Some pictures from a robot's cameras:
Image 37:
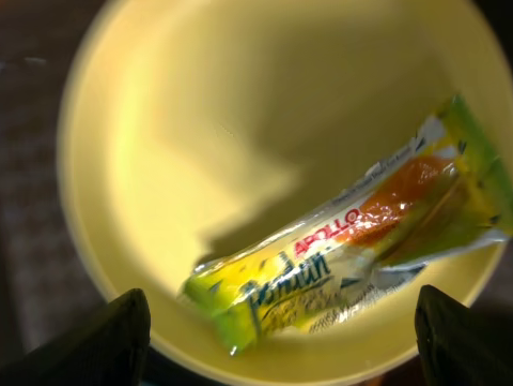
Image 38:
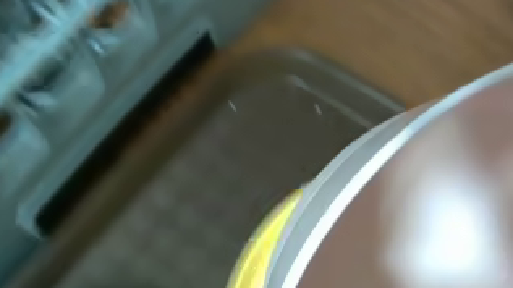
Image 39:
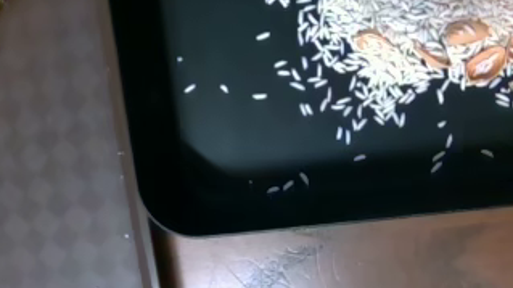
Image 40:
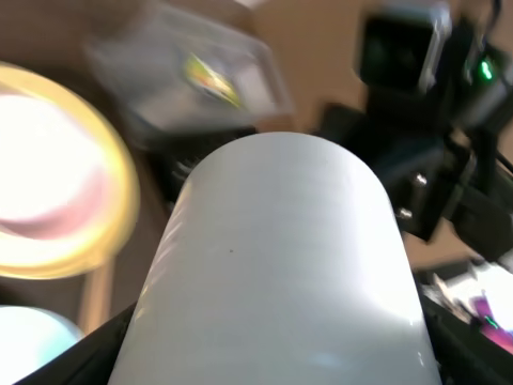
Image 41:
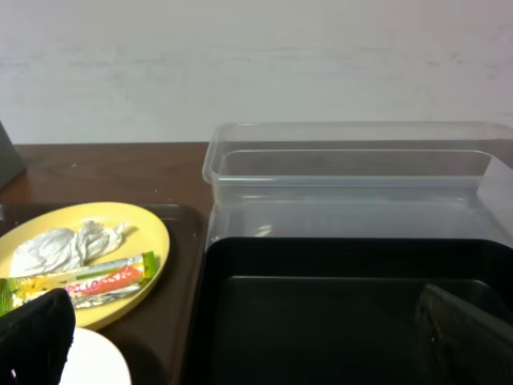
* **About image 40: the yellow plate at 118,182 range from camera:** 37 centimetres
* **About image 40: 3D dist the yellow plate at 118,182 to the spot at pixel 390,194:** 29 centimetres
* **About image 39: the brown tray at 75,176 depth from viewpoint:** 27 centimetres
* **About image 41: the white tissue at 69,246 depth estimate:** 32 centimetres
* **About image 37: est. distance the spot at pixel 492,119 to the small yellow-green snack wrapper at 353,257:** 7 centimetres
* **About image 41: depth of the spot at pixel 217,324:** 29 centimetres
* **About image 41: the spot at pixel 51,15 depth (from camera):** 51 centimetres
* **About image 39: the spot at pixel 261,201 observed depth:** 26 centimetres
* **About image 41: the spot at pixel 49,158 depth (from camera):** 56 centimetres
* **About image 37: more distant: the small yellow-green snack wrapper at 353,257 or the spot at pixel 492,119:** the small yellow-green snack wrapper at 353,257
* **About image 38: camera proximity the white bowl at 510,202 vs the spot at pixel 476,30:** the white bowl at 510,202
